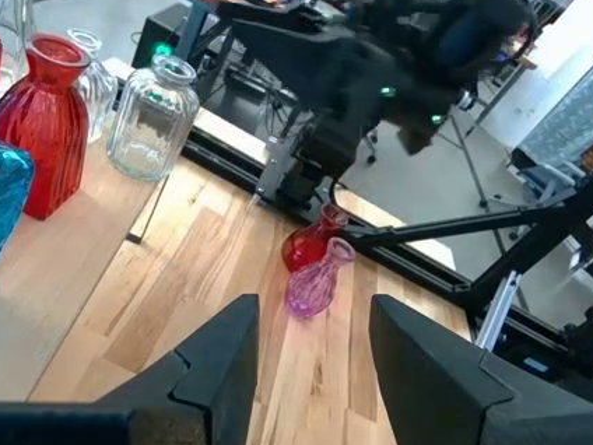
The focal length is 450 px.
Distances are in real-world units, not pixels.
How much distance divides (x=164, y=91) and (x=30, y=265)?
6.50 inches

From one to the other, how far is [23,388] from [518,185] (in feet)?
16.971

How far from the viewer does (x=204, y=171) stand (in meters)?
0.713

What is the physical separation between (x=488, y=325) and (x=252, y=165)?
0.464 m

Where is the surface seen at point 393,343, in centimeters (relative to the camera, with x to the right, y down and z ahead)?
(1.9, 2.4, 8.9)

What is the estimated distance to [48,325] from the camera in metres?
0.252

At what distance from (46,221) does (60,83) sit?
9.5 centimetres

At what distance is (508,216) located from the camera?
2.282 feet

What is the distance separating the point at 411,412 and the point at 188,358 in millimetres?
42

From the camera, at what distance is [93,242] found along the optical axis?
31.1cm

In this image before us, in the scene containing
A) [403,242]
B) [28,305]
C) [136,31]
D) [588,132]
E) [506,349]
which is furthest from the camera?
[588,132]

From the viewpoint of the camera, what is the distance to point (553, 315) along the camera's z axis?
2956mm

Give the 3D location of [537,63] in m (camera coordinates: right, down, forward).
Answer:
(2.700, -1.778, 5.203)

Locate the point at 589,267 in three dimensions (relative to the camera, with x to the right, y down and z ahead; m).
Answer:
(2.202, 0.345, 3.458)

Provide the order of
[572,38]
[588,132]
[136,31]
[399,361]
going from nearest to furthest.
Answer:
[399,361]
[136,31]
[588,132]
[572,38]

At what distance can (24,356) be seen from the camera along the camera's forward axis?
233mm

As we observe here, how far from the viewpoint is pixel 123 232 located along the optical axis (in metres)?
0.333

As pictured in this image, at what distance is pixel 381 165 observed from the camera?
11.417ft

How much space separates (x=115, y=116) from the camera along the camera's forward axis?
0.373 m

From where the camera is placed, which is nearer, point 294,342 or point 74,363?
point 74,363

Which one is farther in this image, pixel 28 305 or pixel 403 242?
pixel 403 242

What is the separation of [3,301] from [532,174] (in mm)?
4751

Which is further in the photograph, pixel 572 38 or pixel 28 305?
pixel 572 38
